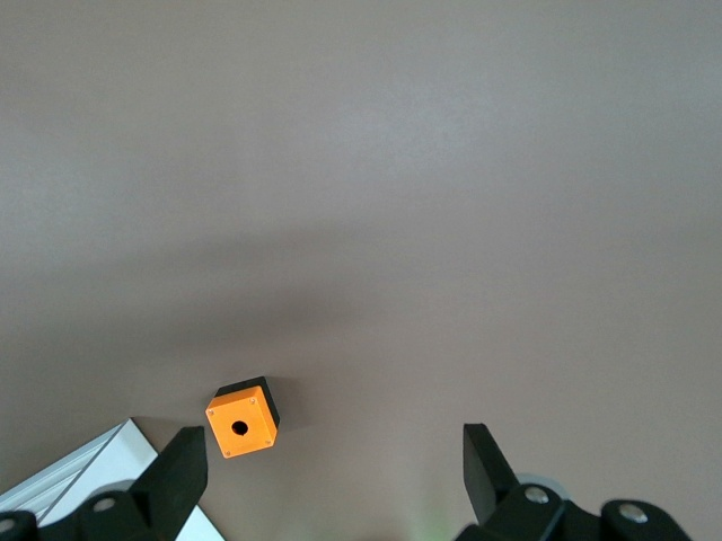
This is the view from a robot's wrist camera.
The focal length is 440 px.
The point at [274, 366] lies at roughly 634 millimetres from the camera.
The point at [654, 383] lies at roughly 654 millimetres from the camera.
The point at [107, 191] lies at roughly 575 millimetres from the camera.
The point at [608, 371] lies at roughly 648 millimetres from the camera.
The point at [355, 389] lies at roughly 645 millimetres from the camera.
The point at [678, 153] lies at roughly 580 millimetres from the camera.
